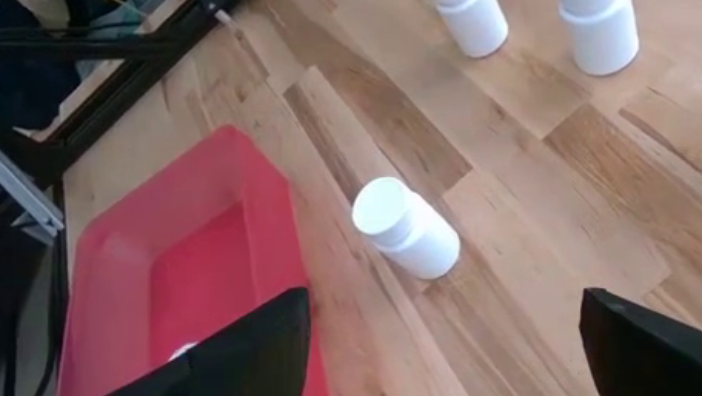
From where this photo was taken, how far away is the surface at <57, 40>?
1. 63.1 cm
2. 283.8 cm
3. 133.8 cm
1
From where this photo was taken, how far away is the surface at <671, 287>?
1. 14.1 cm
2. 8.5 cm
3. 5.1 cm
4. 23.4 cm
4
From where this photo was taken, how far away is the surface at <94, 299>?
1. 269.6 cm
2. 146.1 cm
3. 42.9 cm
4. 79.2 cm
3
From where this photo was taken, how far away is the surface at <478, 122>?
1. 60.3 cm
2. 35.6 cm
2
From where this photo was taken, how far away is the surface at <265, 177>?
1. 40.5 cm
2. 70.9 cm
1
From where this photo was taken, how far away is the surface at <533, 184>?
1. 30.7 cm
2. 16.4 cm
1
